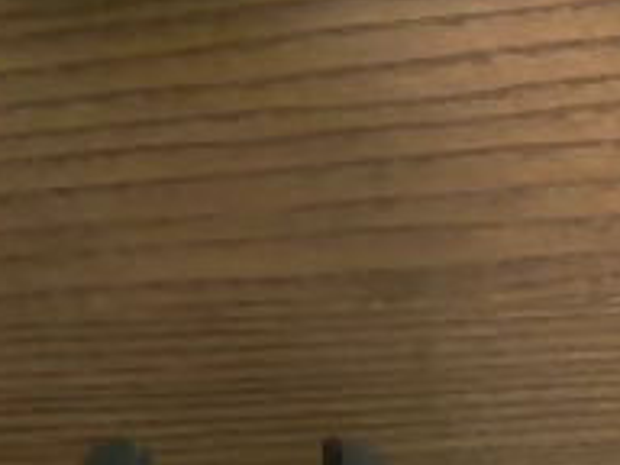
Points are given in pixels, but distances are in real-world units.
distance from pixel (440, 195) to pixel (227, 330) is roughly 6 cm
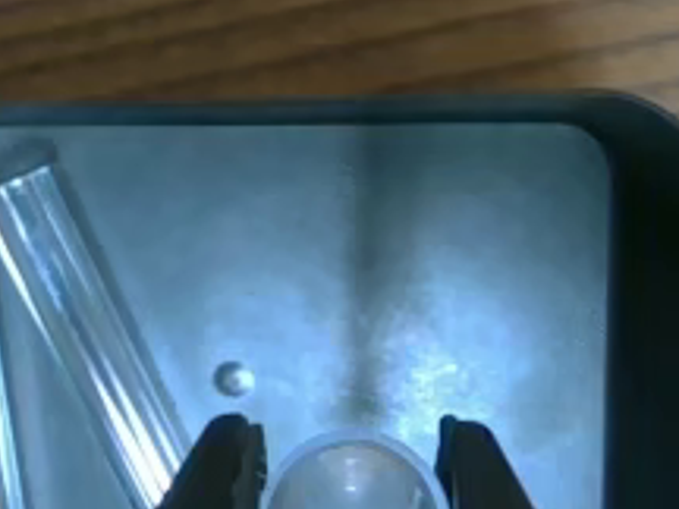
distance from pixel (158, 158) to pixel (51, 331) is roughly 5 cm
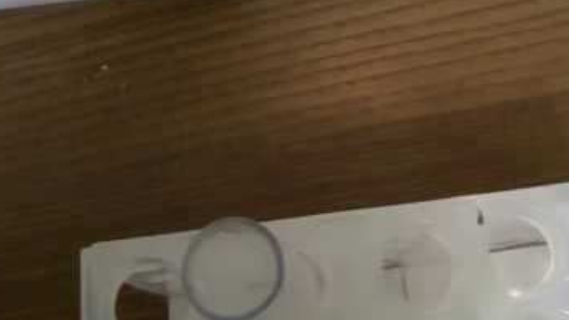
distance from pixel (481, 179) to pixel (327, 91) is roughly 8 cm
